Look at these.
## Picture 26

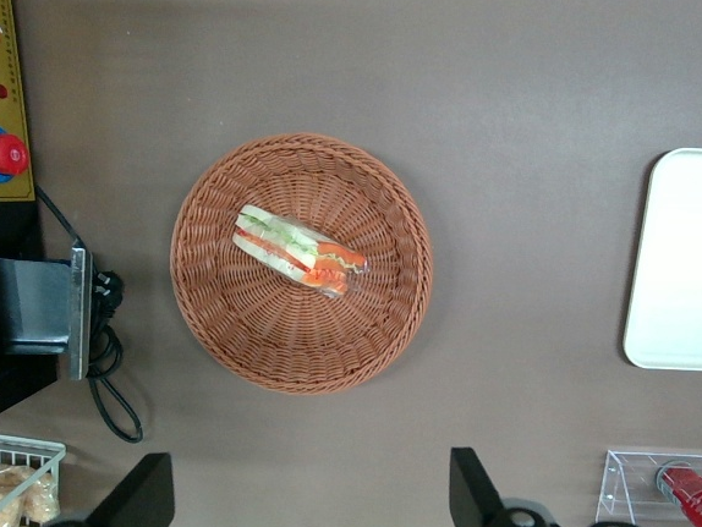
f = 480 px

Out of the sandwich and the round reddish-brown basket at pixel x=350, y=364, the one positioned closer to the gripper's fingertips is the sandwich.
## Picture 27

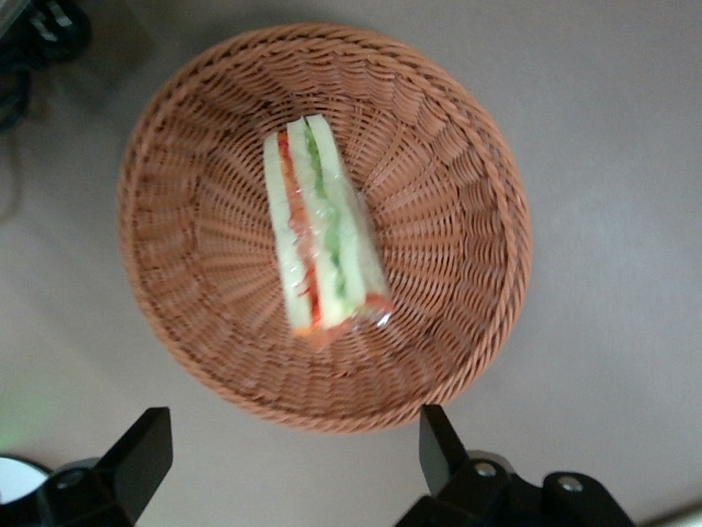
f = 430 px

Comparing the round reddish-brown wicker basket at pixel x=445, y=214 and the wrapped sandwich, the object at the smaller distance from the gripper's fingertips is the wrapped sandwich.
